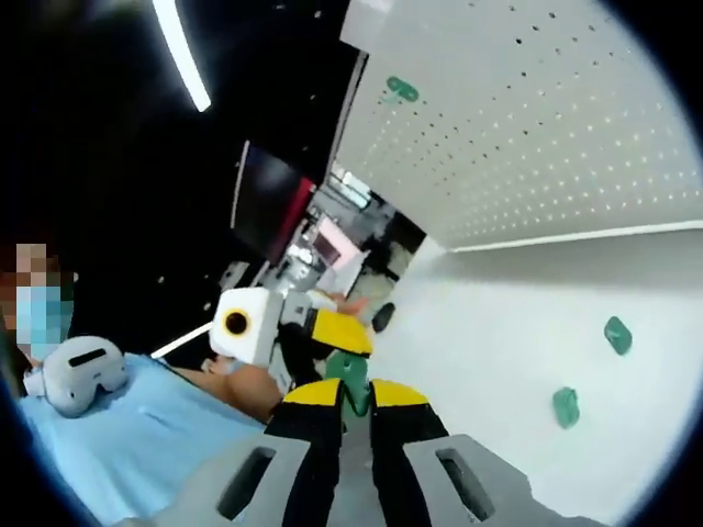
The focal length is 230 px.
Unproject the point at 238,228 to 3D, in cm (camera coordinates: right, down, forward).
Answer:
(-59.3, -22.1, 106.8)

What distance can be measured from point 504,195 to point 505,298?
0.158 m

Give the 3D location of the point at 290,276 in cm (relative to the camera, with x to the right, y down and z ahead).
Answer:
(-153.8, 9.3, 537.8)

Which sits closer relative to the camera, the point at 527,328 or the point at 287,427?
the point at 287,427

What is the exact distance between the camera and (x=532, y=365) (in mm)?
202

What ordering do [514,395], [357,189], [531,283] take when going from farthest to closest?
[357,189] > [531,283] > [514,395]

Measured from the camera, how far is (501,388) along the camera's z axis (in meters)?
0.222

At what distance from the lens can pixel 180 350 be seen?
3685 millimetres

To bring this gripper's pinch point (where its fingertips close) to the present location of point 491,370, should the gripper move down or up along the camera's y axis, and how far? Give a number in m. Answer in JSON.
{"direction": "down", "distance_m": 0.078}

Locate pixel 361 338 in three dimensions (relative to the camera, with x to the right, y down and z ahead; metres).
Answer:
(0.004, 0.036, 0.123)

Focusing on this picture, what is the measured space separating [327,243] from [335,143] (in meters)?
4.356

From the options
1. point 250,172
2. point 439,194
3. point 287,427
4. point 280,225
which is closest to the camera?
point 287,427

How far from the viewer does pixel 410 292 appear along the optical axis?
0.648 m

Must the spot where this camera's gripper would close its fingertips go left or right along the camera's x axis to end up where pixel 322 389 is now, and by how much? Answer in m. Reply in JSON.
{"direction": "left", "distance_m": 0.026}

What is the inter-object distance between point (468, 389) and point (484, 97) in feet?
1.199

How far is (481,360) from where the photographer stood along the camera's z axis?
0.931 ft

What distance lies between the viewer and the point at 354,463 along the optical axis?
0.839ft

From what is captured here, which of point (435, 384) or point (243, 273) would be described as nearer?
point (435, 384)

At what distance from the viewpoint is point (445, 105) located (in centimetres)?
21.1

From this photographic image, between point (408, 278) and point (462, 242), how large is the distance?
0.896 ft

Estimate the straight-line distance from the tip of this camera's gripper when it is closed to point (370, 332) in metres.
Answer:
0.615

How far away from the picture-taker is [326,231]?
1.009 meters

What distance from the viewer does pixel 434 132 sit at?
0.866ft

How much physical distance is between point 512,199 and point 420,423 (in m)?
0.332

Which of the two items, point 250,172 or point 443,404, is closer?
point 443,404

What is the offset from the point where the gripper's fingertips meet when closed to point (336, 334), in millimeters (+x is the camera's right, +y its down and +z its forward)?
(-22, -19, 5)

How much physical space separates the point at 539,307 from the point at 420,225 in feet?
1.213
